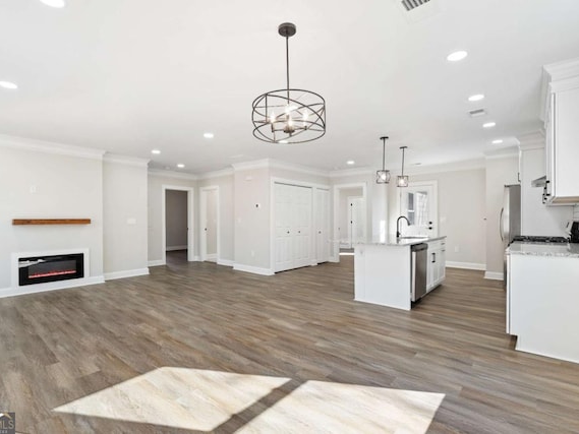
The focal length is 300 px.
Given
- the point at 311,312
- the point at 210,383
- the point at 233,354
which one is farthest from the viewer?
the point at 311,312

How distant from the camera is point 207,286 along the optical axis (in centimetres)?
559

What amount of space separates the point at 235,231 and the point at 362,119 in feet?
14.4

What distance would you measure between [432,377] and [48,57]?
4.17 meters

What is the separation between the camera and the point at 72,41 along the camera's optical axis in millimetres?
2238

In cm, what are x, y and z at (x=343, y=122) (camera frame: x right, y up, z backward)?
(76, 136, -432)

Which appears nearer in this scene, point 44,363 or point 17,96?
point 44,363

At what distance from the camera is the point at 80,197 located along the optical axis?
554 centimetres

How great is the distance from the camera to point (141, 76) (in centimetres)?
282

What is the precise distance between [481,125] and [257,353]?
452 cm

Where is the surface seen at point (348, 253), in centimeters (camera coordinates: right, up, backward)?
(215, -136, -1112)

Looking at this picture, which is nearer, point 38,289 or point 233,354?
point 233,354

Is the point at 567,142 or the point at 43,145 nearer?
the point at 567,142

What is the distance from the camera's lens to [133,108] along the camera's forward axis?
360 centimetres

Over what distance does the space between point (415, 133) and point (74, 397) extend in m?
5.31

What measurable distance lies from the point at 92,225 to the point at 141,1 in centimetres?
508

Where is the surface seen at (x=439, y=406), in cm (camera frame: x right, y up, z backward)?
(101, -129, -208)

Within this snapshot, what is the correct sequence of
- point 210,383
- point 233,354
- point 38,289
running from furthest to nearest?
point 38,289 → point 233,354 → point 210,383

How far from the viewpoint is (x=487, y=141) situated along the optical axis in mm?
5593

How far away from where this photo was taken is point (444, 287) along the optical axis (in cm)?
558

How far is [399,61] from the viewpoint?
2681 millimetres

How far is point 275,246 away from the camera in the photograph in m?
6.87

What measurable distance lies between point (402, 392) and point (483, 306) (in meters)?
2.92
